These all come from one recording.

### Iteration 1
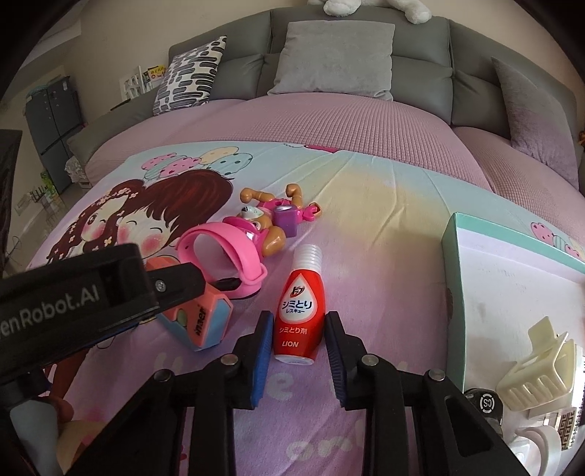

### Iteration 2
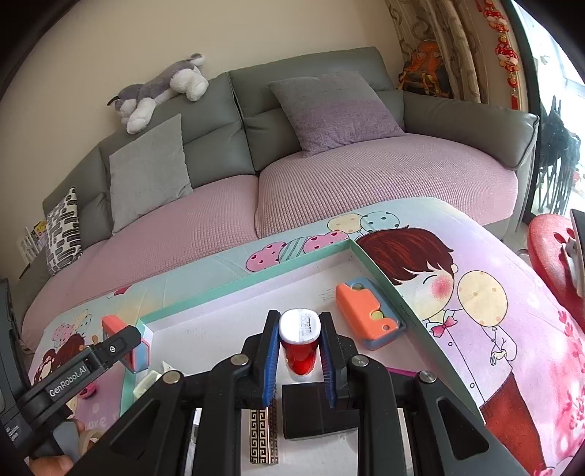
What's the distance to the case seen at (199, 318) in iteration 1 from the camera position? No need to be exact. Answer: 4 inches.

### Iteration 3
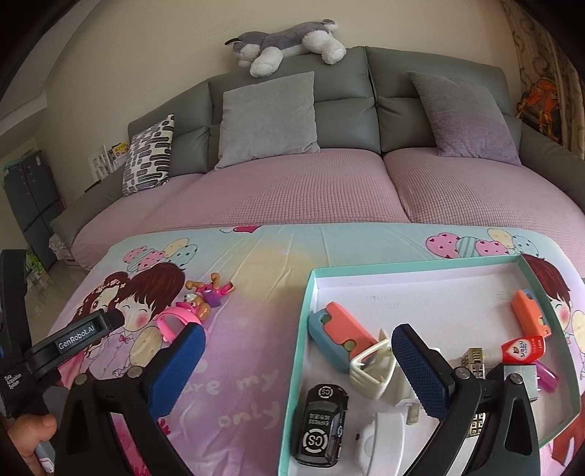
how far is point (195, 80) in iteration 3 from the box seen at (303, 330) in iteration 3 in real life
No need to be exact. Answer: 60 inches.
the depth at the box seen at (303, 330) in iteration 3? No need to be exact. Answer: 8 inches.

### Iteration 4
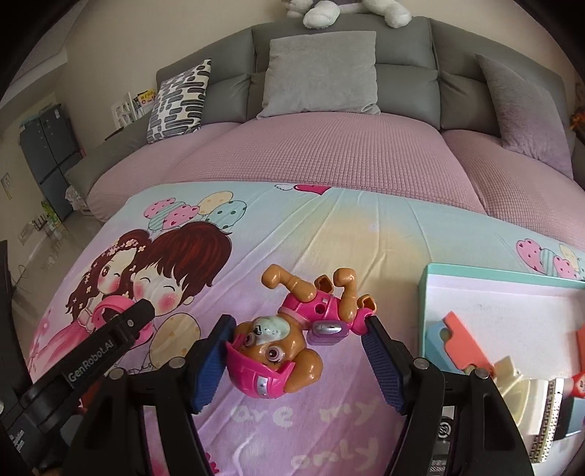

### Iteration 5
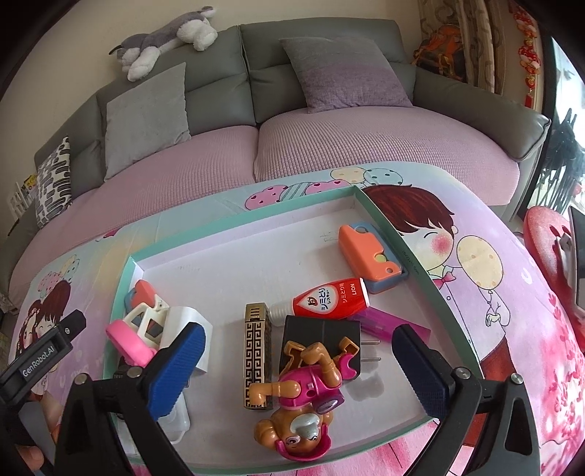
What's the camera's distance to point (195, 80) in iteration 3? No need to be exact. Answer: 38 inches.
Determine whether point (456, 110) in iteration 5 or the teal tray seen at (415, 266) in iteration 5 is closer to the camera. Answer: The teal tray seen at (415, 266) in iteration 5.

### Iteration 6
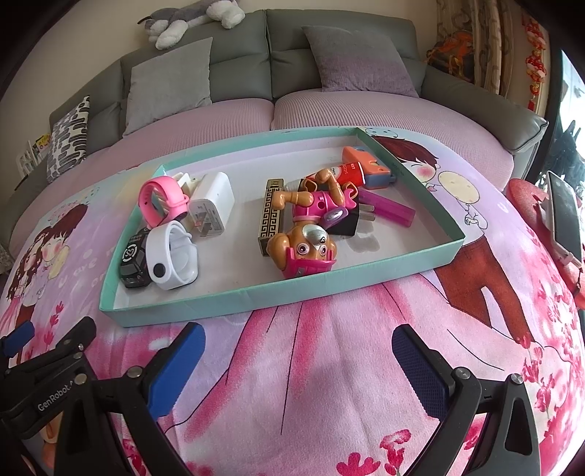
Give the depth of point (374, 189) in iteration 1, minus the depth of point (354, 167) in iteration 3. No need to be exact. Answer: -15 inches.
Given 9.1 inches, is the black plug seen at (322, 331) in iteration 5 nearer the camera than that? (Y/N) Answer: Y.
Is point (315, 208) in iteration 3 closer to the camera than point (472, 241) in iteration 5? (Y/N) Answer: N.
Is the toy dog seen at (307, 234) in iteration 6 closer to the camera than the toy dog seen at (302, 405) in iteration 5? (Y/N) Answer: N.
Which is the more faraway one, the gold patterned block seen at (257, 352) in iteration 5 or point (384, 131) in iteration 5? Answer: Point (384, 131) in iteration 5.
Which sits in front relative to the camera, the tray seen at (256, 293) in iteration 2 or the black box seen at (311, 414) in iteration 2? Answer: The black box.
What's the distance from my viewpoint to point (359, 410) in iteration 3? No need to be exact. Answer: 6 inches.
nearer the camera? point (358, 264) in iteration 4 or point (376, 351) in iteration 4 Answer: Point (376, 351) in iteration 4.
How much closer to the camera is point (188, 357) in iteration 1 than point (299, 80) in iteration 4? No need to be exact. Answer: 17 inches.
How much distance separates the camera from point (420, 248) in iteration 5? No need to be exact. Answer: 8 inches.
